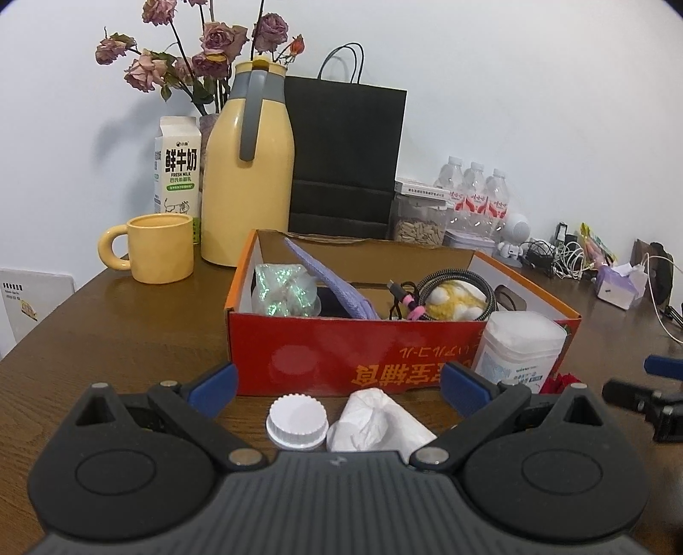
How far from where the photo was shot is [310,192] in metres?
0.565

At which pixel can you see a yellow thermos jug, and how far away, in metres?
(248, 170), 0.399 metres

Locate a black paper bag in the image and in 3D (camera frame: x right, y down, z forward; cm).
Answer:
[346, 157], at (1.3, -23.2, 54.9)

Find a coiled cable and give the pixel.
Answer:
(453, 285)

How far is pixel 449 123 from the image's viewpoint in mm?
639

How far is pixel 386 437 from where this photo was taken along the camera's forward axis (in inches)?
6.91

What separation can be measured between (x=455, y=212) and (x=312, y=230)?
32.5cm

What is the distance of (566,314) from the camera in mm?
273

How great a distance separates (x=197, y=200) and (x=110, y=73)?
471mm

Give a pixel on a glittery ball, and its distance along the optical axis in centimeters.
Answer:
(283, 290), 25.1 centimeters

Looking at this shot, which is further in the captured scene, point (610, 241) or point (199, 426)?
point (610, 241)

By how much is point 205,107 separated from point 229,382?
0.553m

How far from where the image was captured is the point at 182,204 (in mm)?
491

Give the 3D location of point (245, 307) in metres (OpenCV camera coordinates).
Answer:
(-0.069, 0.016, 0.227)

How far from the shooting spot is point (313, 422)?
18.5 cm

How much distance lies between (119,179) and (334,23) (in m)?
0.608

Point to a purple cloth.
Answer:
(328,281)

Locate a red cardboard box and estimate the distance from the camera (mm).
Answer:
(342, 354), 211 mm

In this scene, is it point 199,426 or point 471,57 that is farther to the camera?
point 471,57

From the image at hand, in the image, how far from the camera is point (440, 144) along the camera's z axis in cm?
65.8

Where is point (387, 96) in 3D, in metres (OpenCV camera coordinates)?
(0.088, -0.343, 0.504)

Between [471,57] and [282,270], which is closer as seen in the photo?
[282,270]

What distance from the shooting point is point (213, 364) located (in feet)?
0.808
